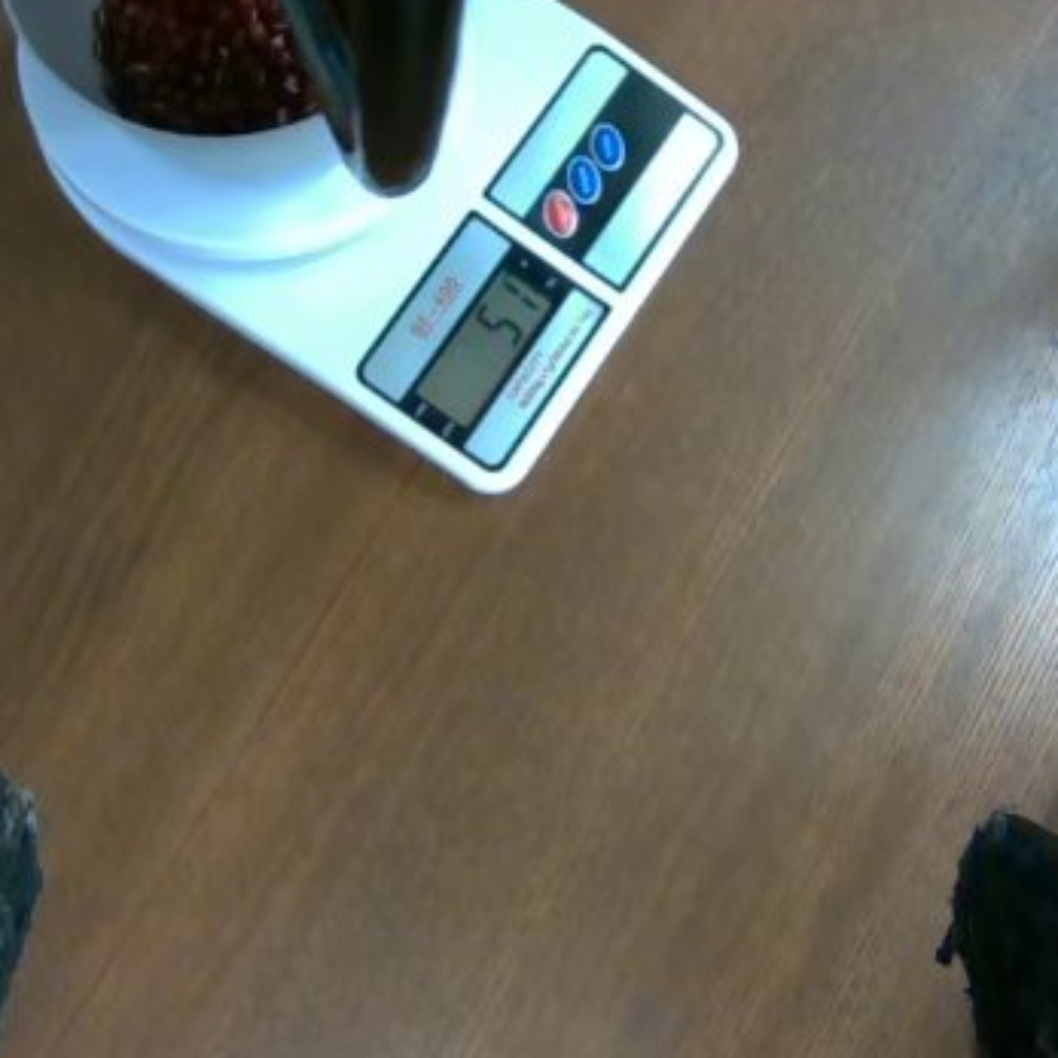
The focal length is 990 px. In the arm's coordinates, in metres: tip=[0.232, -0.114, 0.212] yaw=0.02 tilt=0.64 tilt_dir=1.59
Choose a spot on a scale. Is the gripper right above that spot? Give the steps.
Scale: pixel (446, 297)
Spot straight below the gripper: (510, 743)
Gap right in the image ≈ -0.021 m
Gap up in the image ≈ 0.140 m
Image right, in the arm's axes = (cos(yaw), sin(yaw)) = (cos(0.02), sin(0.02)) = (1.000, 0.020)
Image up, in the arm's axes = (-sin(yaw), cos(yaw)) = (-0.020, 1.000)
Move = gap right * image right + gap up * image up = -0.021 * (1.000, 0.020) + 0.140 * (-0.020, 1.000) = (-0.024, 0.140) m
New position = tip + move = (0.232, -0.114) + (-0.024, 0.140) = (0.208, 0.026) m
Length of the move = sqrt((-0.024)^2 + 0.140^2) = 0.142 m
Lined up (within 0.02 m)? 0.142 >= 0.02, so no
